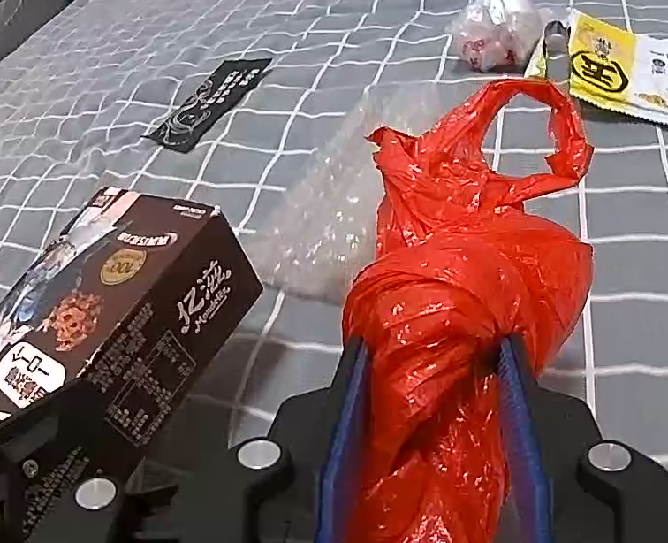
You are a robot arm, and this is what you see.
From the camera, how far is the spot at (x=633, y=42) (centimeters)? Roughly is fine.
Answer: 33 cm from the camera.
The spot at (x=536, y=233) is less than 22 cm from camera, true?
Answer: Yep.
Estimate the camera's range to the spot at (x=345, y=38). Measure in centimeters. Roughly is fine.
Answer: Around 46 cm.
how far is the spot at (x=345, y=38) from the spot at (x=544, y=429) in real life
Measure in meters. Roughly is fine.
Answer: My estimate is 0.45 m.
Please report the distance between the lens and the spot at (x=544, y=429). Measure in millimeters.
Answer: It's roughly 77 mm from the lens.
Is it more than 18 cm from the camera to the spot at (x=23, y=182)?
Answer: Yep.
